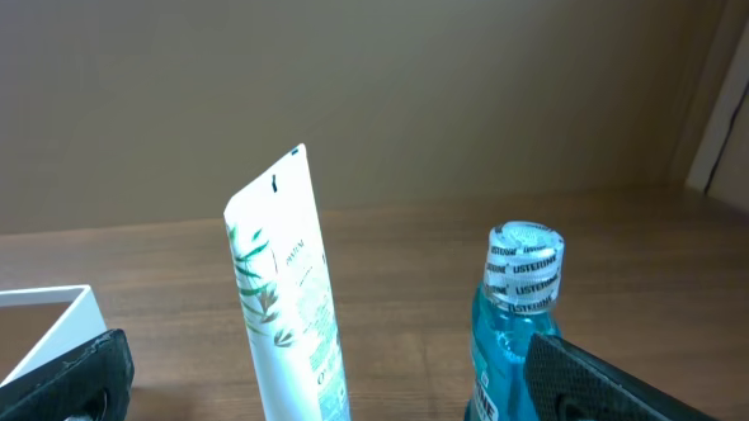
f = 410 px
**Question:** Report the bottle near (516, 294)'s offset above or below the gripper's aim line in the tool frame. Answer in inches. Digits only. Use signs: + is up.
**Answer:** -1.4

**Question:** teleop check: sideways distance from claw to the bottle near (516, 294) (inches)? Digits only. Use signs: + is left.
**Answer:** -2.9

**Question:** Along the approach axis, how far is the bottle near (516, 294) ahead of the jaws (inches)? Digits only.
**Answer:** 2.7

